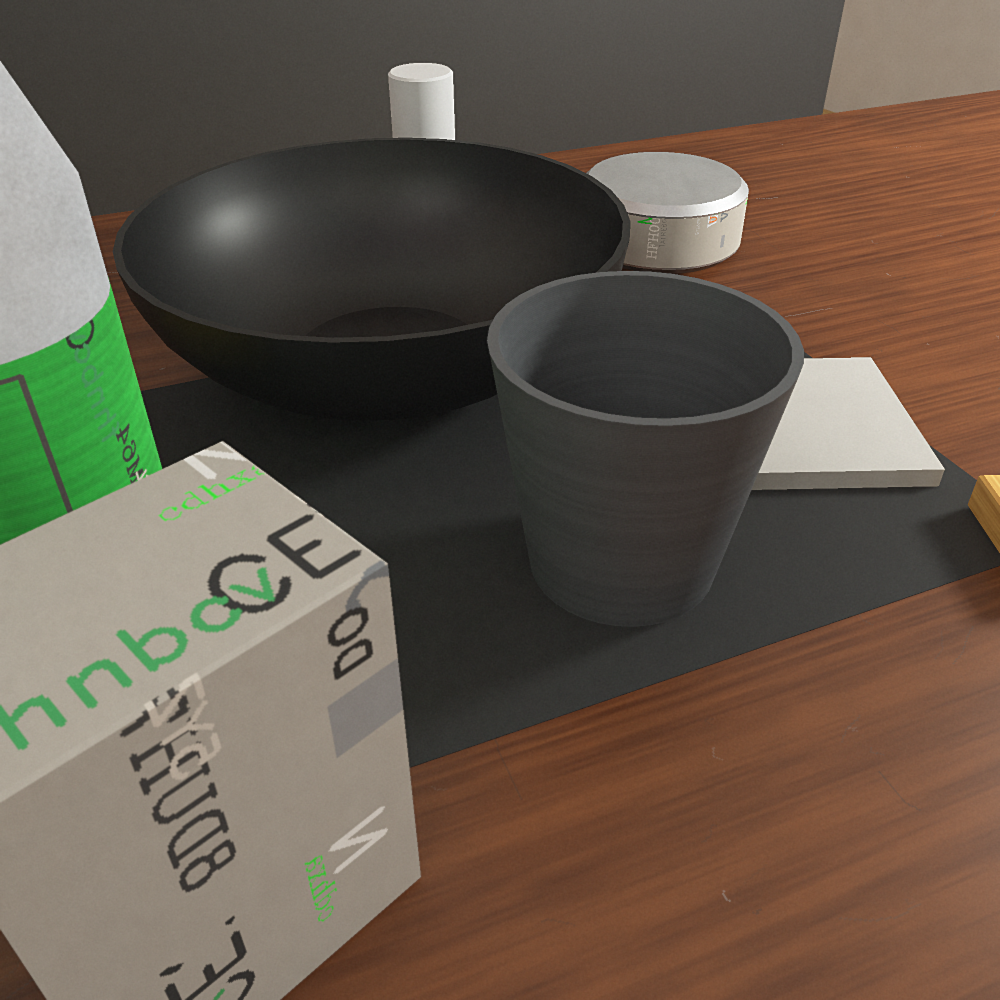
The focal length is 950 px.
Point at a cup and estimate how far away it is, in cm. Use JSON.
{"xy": [627, 480], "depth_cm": 23.9}
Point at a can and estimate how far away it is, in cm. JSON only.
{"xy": [676, 209], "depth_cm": 45.3}
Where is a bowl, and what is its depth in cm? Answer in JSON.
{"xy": [360, 267], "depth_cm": 45.2}
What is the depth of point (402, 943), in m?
0.210
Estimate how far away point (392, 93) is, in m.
0.446
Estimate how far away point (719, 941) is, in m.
0.210
